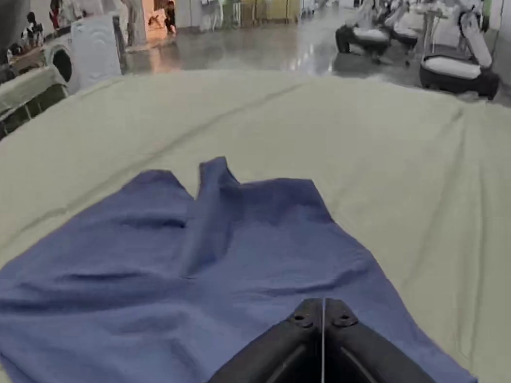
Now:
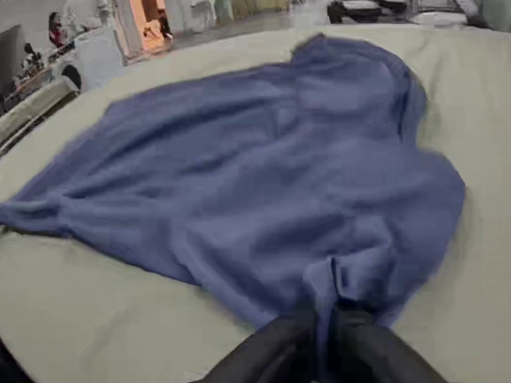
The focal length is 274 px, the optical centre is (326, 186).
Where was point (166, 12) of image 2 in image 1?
[174, 5]
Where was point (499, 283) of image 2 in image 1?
out of view
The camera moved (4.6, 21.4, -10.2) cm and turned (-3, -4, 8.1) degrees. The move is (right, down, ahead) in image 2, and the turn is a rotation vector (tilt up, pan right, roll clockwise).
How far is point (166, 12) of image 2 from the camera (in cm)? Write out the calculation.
In image 1: (174, 5)
Lens distortion: too large to triangulate
Estimated depth ≈ 545.7 cm
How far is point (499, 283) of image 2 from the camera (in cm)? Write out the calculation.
In image 1: out of view, so can't triangulate
Estimated depth ≈ 13.8 cm
